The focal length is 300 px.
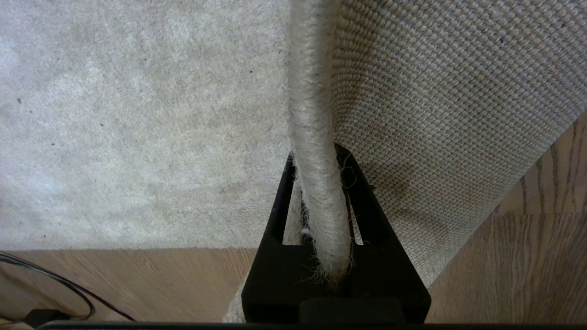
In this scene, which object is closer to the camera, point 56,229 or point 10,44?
point 10,44

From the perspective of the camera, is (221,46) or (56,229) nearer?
(221,46)

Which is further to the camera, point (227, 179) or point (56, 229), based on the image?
point (56, 229)

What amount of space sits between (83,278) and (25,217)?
0.18 meters

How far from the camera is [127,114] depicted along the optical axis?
0.29m

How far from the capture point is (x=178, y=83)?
261 mm

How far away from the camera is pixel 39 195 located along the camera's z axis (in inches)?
16.18

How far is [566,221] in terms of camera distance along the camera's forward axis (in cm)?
32.3

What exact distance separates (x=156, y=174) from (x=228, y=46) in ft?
0.60

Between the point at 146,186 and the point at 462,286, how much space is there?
17.20 inches

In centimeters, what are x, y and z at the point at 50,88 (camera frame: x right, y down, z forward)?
(-24.7, -7.9, 29.1)

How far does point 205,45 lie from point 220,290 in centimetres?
39.7

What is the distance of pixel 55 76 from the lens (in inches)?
11.03

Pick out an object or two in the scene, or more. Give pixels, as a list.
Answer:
- thick edge cord (316,138)

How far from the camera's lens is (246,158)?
0.993 feet

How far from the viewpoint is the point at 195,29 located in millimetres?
229

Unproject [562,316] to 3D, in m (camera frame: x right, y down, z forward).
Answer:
(0.361, 0.204, 0.415)

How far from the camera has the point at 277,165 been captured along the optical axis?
30.2cm
